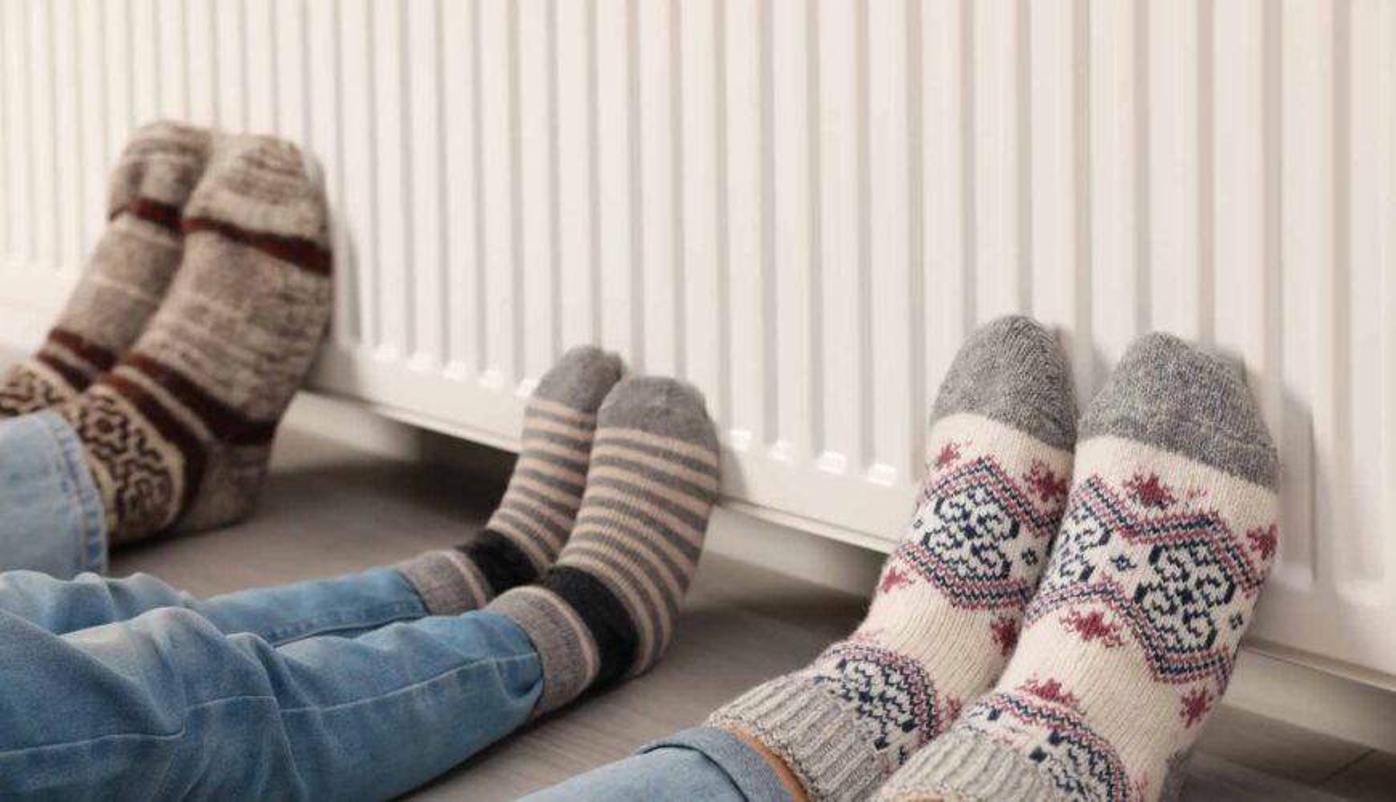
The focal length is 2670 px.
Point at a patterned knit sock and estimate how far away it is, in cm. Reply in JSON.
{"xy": [215, 348], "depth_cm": 163.4}
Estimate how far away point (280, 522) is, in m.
1.681
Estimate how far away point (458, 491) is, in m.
1.745
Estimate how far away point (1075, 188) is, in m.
1.271
